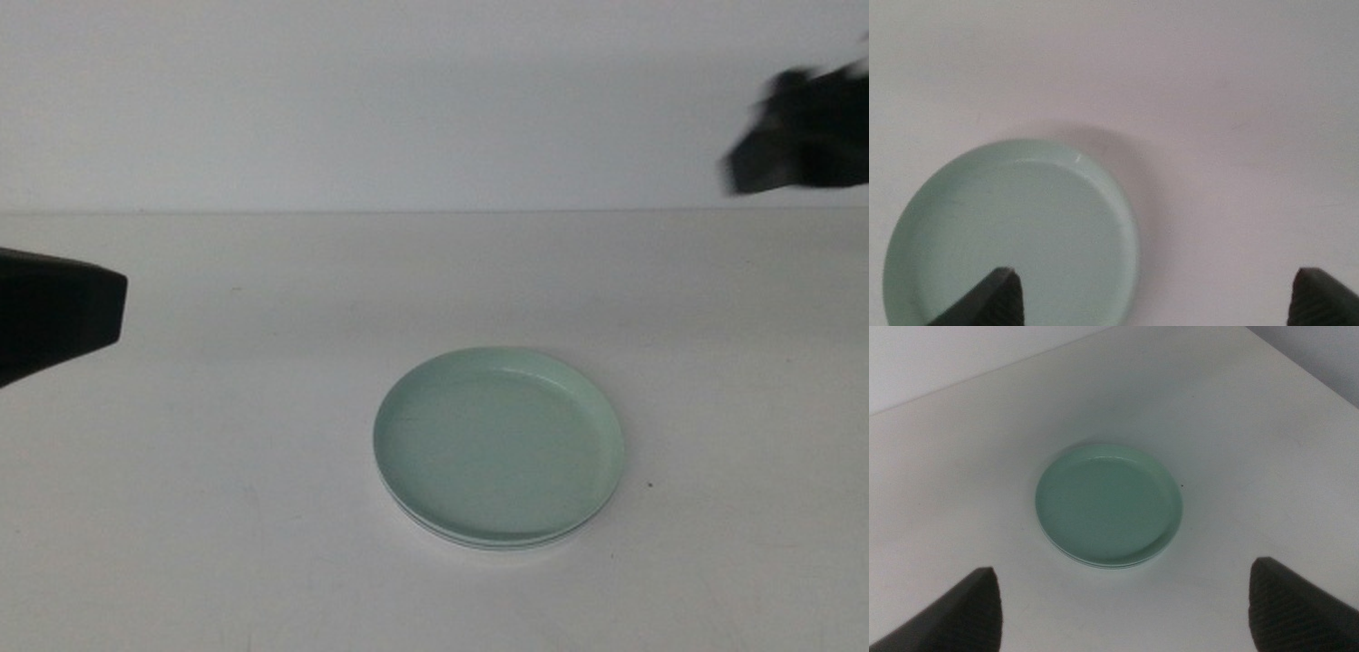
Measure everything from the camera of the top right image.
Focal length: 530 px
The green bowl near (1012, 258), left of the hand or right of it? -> left
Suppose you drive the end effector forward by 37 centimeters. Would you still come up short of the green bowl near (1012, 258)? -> no
